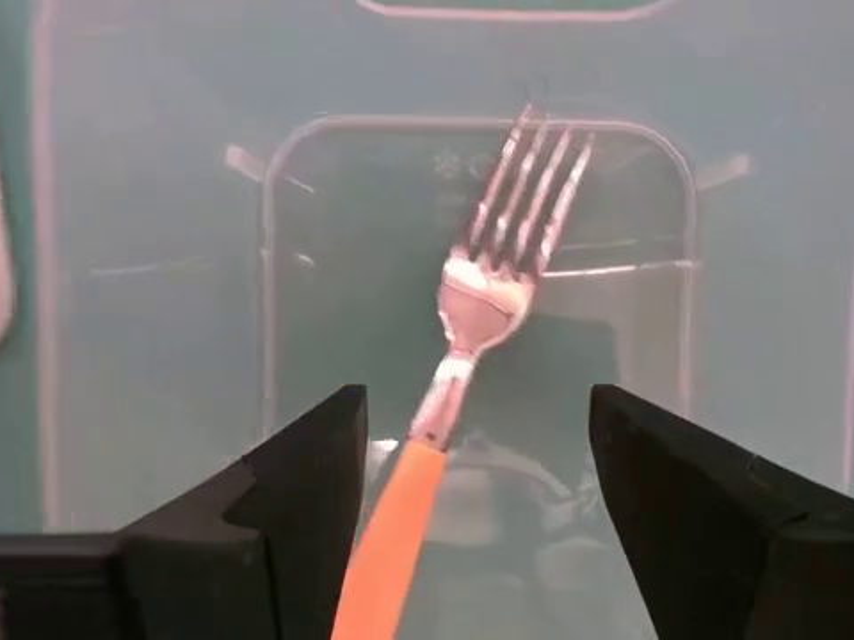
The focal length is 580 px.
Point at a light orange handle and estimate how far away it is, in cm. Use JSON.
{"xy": [383, 559], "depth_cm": 13.5}
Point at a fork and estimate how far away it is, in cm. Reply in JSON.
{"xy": [502, 249], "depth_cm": 15.9}
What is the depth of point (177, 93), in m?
0.164
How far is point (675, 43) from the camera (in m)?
0.161
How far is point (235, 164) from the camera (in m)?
0.165
